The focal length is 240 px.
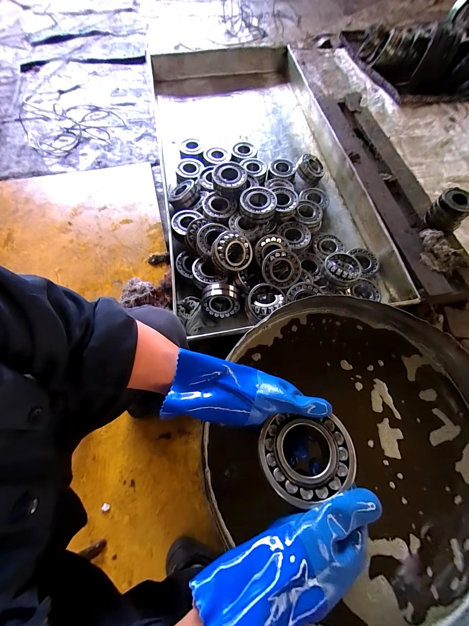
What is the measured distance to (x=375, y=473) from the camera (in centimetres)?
45.2

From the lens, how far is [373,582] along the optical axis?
0.392m

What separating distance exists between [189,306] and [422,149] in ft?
4.200

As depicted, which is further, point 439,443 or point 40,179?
point 40,179

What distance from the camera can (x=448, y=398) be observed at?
0.509 metres

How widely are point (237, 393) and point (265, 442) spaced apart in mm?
72

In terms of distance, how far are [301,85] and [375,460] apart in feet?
4.077

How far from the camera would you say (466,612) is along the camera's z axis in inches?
14.70

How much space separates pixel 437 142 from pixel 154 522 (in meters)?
1.796

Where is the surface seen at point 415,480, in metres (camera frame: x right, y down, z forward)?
(0.334, 0.309, 0.449)

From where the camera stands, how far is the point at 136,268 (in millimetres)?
878

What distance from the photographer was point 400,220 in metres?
0.846

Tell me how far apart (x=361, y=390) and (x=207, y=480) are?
0.350 m

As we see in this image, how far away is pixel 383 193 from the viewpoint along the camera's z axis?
35.93 inches

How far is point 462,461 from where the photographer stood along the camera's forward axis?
0.463 m

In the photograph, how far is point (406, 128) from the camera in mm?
1129

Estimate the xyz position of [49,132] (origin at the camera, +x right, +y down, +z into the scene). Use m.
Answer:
(-0.881, -0.857, 1.159)

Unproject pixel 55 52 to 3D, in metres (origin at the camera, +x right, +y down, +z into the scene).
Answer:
(-1.089, -1.580, 1.478)

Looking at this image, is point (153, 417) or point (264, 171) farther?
point (264, 171)

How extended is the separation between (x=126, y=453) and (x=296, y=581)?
0.592 meters

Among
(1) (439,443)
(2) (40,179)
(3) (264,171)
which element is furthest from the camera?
(2) (40,179)

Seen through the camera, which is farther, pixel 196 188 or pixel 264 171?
pixel 264 171

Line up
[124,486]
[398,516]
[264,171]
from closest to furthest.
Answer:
[398,516] → [124,486] → [264,171]
